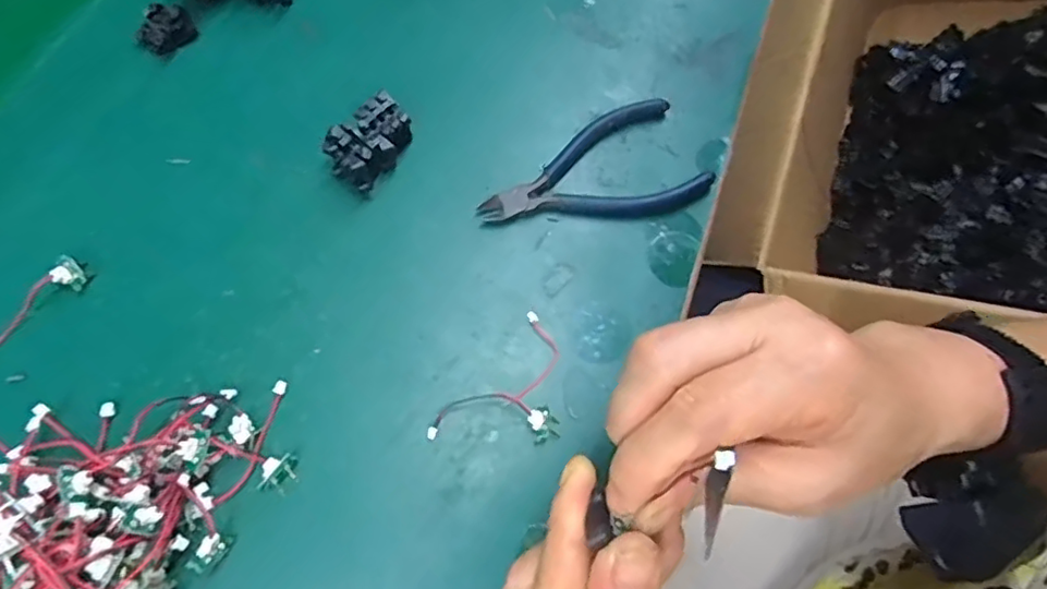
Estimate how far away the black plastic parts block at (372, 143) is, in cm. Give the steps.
Opposite edges: (334, 175), (401, 108)
True size across the line of sight ≈ 4.7 cm
Size in pixels = √((401 − 334)² + (175 − 108)²) = 95 px
Focal length ≈ 640 px
Depth = focal length × true size ÷ size in pixels = 640 × 4.7 ÷ 95 = 31.7 cm
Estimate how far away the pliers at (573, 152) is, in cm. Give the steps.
Opposite edges: (482, 223), (669, 102)
True size across the line of sight ≈ 11.5 cm
Size in pixels = √((669 − 482)² + (223 − 102)²) = 223 px
Depth = focal length × true size ÷ size in pixels = 640 × 11.5 ÷ 223 = 33.0 cm
